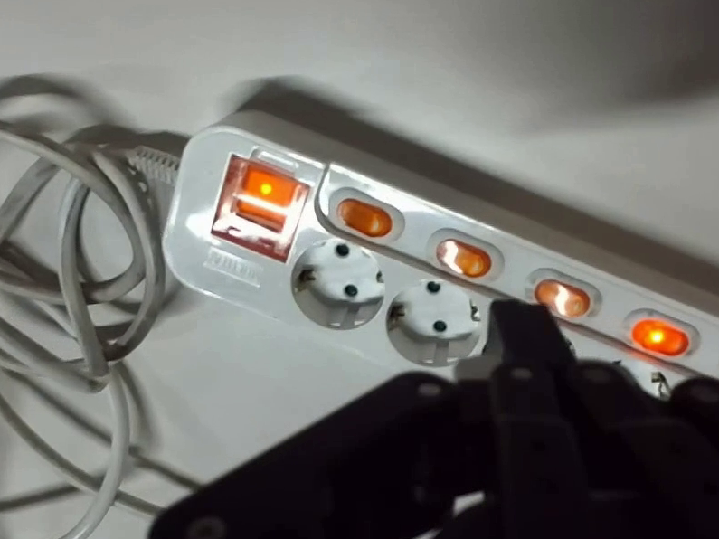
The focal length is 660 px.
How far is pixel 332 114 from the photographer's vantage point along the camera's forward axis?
28.5 centimetres

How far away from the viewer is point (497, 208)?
0.280 meters

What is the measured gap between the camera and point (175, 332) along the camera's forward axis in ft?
1.123

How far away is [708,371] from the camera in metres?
0.260

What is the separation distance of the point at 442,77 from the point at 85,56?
6.11 inches

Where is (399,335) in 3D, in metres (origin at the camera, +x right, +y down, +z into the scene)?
(0.017, 0.029, 0.285)

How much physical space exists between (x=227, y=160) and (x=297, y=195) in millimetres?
30

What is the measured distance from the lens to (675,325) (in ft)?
0.835

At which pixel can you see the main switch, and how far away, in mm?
(266, 202), 265 mm

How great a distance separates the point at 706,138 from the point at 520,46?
84 millimetres

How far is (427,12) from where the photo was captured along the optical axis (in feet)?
0.863

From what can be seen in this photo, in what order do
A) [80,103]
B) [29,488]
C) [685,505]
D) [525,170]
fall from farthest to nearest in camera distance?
[29,488]
[80,103]
[525,170]
[685,505]

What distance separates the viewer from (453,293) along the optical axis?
279mm

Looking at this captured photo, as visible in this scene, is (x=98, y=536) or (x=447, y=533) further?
(x=98, y=536)

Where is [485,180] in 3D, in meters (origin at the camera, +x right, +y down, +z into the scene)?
(0.054, -0.038, 0.283)

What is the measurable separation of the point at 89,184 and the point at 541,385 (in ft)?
0.755

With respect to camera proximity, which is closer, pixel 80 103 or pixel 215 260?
pixel 215 260

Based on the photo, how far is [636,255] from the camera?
281 mm
